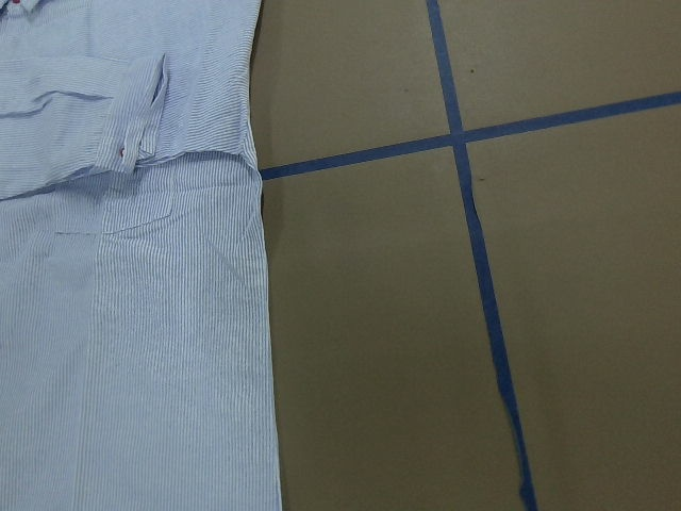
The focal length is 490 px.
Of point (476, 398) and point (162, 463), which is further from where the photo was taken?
point (162, 463)

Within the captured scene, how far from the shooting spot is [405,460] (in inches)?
12.96

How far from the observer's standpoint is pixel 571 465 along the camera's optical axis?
0.310 metres

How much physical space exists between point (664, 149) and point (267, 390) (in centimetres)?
33.5

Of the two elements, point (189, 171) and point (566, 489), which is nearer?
point (566, 489)

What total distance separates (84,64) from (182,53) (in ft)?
0.334

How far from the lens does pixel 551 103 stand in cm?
37.7

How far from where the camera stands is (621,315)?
0.329 metres

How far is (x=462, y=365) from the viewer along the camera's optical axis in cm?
33.9

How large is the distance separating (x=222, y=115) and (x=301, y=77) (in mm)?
76

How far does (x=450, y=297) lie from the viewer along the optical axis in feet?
1.156

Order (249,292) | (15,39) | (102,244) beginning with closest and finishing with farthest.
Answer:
1. (249,292)
2. (102,244)
3. (15,39)

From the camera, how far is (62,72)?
47.5 centimetres

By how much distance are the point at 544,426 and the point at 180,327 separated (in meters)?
0.270

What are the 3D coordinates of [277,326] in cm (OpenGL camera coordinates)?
(-4.9, -5.4, -37.0)

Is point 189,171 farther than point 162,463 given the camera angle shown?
Yes

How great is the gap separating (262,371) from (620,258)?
0.870ft

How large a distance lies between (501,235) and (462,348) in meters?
0.087

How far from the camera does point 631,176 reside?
352 millimetres

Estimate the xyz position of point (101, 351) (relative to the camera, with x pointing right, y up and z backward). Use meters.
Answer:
(-0.189, -0.077, -0.388)

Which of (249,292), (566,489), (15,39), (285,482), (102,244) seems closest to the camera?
(566,489)

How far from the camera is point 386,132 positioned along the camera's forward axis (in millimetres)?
396

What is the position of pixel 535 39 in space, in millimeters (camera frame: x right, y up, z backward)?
(156, 172, -394)
